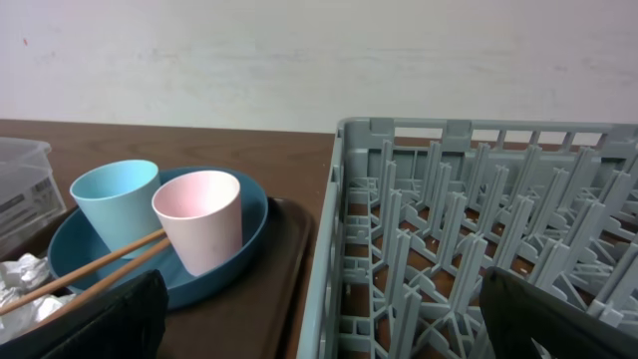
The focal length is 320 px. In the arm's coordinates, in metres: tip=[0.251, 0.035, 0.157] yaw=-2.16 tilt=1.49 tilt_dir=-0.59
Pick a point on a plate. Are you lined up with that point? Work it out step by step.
Plate: pixel (76, 247)
Going straight down, the gripper lands: below the picture
Offset right in the picture ≈ -0.237 m
Offset up in the picture ≈ 0.169 m
Picture right, in the arm's axes = (cos(yaw), sin(yaw)) = (cos(-2.16), sin(-2.16)) = (-0.556, -0.831)
Picture up, in the arm's axes = (-sin(yaw), cos(yaw)) = (0.831, -0.556)
Move = offset right × picture right + offset up × picture up = -0.237 × (-0.556, -0.831) + 0.169 × (0.831, -0.556) = (0.272, 0.103) m
Target = tip + move = (0.251, 0.035) + (0.272, 0.103) = (0.523, 0.138) m
Distance to move = √(0.272² + 0.103²) = 0.291 m
Lined up (within 0.02 m)? 0.291 ≥ 0.02, so no
